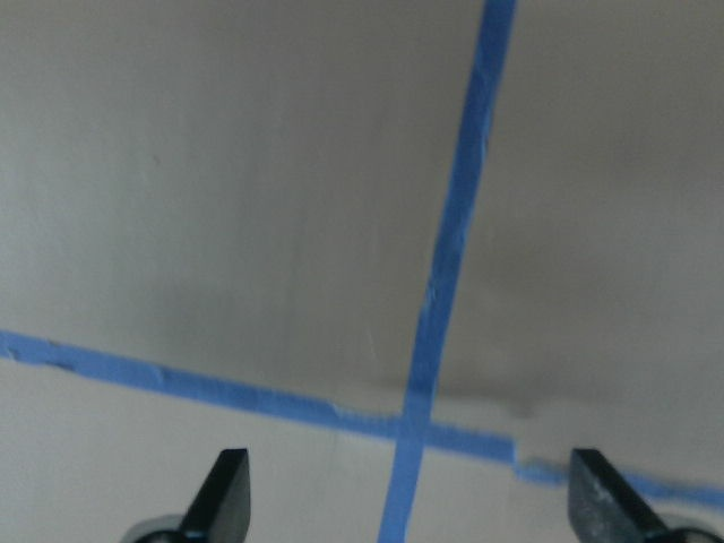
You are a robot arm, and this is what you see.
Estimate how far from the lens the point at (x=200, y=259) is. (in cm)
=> 18.2 cm.
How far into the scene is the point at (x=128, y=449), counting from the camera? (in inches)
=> The point at (x=128, y=449) sits about 7.7 in away.
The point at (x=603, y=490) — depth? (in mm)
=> Close to 124 mm.
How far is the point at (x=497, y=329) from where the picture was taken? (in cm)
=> Looks like 18.2 cm.
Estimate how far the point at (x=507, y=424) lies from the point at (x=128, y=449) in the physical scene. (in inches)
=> That's roughly 5.5 in.
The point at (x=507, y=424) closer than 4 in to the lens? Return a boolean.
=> false
